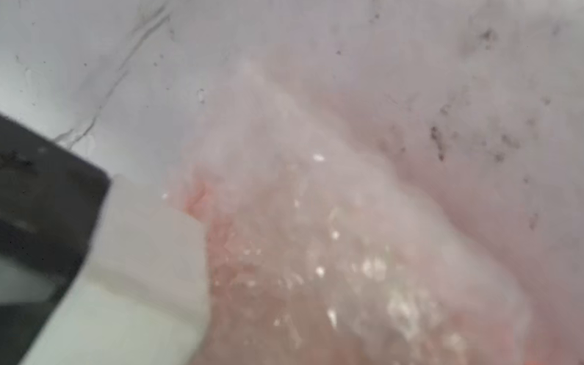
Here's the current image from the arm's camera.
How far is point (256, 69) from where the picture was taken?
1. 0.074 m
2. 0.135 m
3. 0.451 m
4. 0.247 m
2
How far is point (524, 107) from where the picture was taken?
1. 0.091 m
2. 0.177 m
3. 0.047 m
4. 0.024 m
1
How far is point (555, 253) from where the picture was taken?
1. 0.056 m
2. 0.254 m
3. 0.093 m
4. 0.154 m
3
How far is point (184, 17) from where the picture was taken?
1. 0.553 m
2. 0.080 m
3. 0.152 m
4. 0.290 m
3
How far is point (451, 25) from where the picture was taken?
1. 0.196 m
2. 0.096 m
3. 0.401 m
2
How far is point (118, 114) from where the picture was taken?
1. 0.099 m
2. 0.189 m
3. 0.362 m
2
